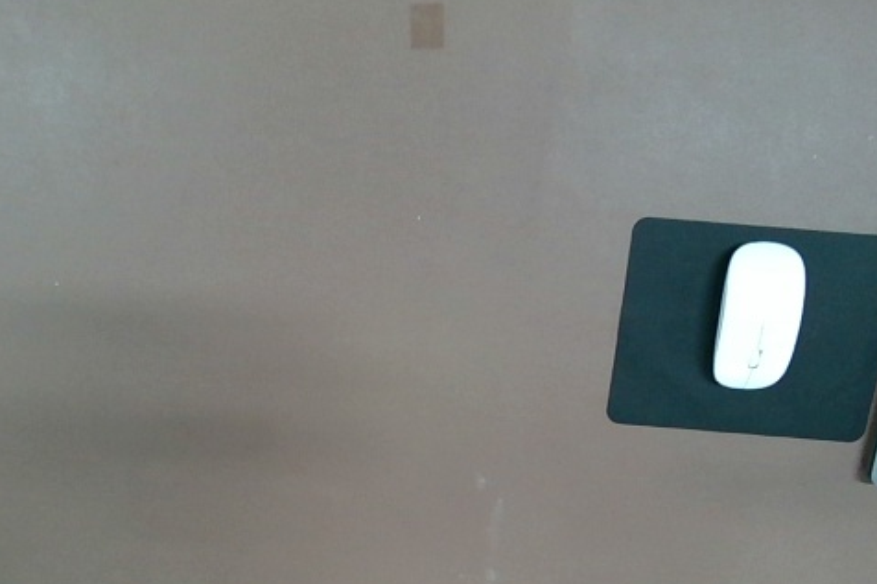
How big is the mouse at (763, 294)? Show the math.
Physical size ≈ 11.0 cm
Edge pixels: (750, 389), (771, 243)
Apparent size = √((771 − 750)² + (389 − 243)²) = 148 px
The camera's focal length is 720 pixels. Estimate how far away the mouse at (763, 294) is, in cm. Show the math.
Distance from the camera = focal length × physical size ÷ apparent size = 720 × 11.0 ÷ 148 = 53.5 cm
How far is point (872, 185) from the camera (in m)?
0.52
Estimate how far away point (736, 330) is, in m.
0.53
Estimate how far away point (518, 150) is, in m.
0.53
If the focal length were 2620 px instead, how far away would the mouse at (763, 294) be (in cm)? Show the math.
Distance from the camera = focal length × physical size ÷ apparent size = 2620 × 11.0 ÷ 148 = 194.7 cm
